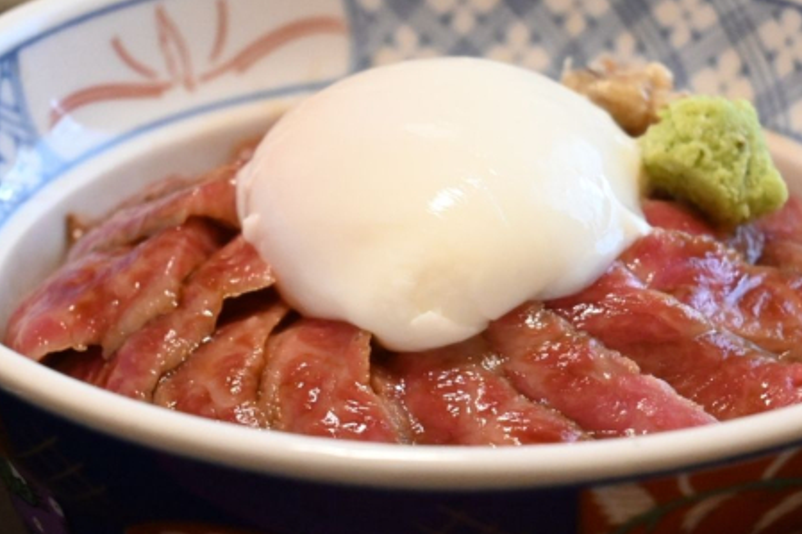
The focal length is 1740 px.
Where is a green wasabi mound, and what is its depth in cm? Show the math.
Pixel: (713, 159)
Edge pixels: (658, 120), (781, 206)
Size in the image = √((781 − 658)² + (206 − 120)²) = 150 px
True size ≈ 2.1 cm
Distance from the camera = focal length × true size / size in the image = 1740 × 2.1 / 150 = 24.4 cm
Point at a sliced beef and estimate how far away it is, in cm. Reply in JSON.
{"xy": [692, 349], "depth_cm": 22.5}
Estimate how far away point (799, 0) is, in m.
0.276
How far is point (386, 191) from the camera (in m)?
0.223
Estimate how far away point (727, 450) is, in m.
0.177
